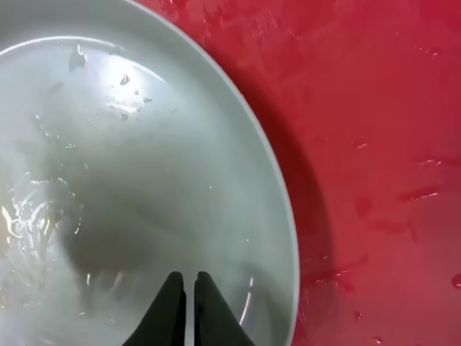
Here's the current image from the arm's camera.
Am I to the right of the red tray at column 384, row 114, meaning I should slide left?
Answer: No.
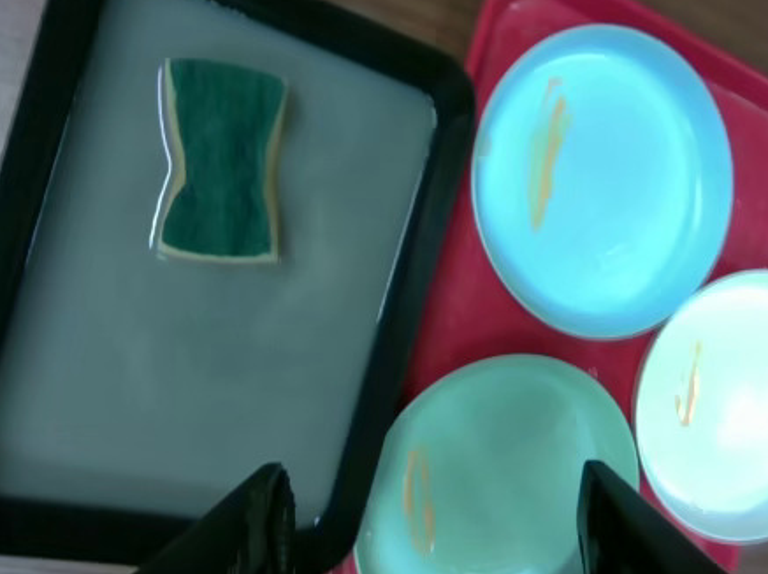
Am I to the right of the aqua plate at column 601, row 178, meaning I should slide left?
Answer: No.
